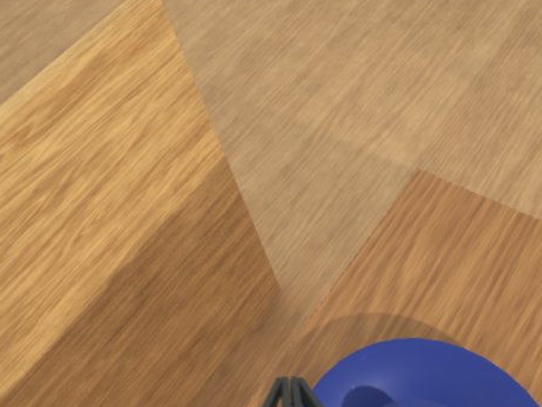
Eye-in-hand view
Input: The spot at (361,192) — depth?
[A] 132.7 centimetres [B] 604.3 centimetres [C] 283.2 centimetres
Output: A
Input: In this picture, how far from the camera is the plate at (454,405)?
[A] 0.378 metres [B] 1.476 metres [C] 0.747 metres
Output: A
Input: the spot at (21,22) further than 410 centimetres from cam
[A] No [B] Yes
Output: A
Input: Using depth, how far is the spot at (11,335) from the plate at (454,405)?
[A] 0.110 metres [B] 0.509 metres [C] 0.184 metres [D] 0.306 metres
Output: B
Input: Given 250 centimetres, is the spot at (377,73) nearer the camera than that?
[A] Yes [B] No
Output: A
